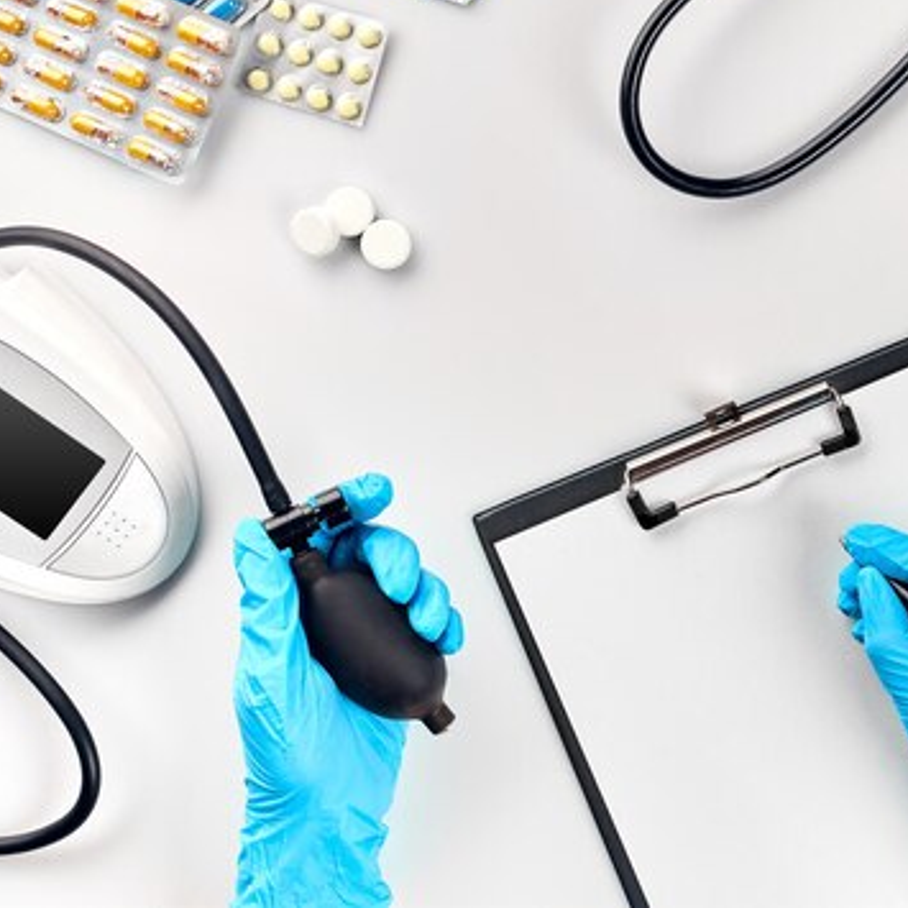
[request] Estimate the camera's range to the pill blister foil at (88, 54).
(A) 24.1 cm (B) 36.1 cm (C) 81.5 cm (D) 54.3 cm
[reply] C
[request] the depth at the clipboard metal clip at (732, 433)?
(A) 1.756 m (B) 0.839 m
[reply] B
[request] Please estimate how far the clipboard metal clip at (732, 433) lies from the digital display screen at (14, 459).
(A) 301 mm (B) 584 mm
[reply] A
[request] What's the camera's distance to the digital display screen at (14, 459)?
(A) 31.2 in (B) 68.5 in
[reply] A
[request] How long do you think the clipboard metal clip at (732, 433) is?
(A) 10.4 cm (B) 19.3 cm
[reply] A
